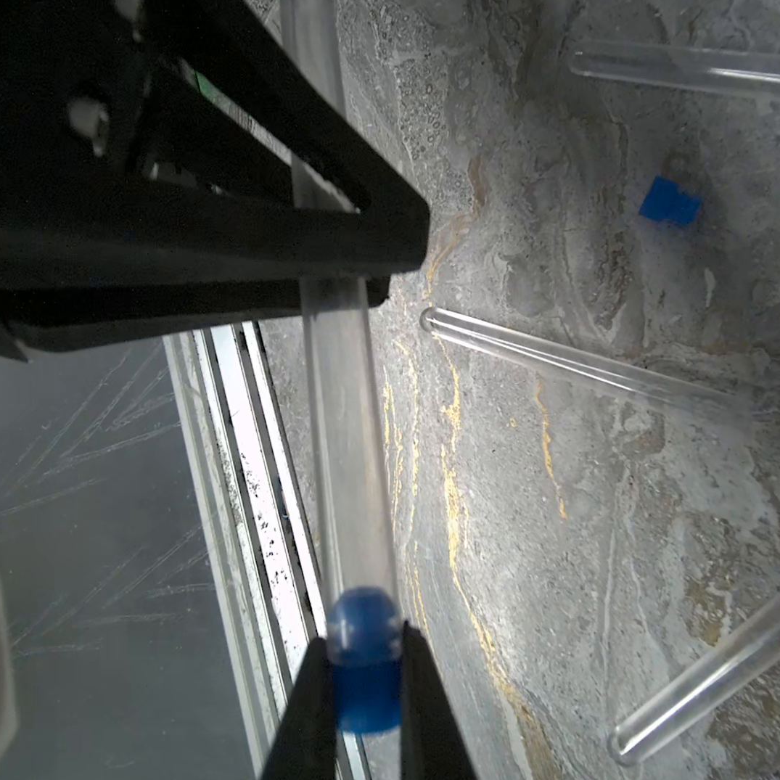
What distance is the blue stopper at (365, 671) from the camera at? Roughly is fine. 9 centimetres
